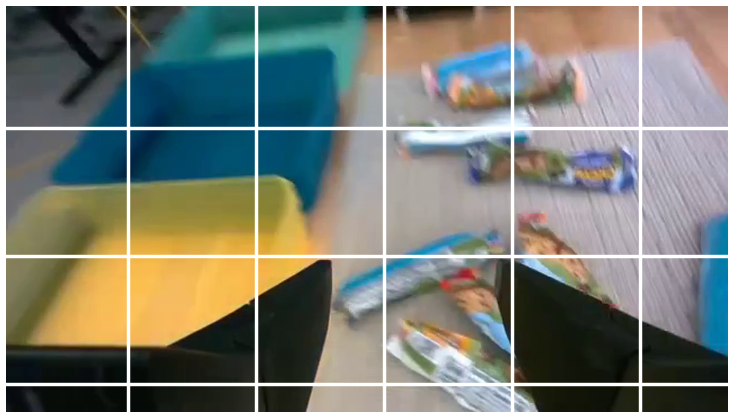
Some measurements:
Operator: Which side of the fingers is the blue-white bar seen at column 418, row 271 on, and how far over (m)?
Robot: right: 0.025 metres
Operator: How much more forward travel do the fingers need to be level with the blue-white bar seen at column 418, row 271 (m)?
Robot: 0.142 metres
